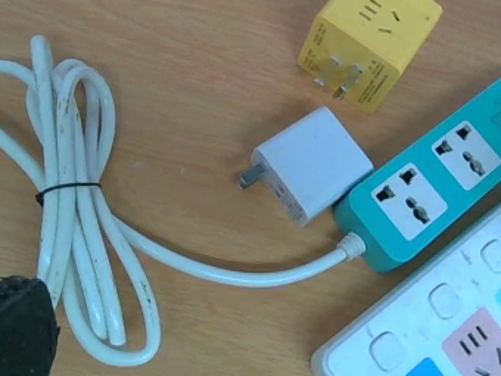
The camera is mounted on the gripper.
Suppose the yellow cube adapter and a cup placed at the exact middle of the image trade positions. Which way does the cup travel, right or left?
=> right
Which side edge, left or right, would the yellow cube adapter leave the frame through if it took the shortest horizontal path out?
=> right
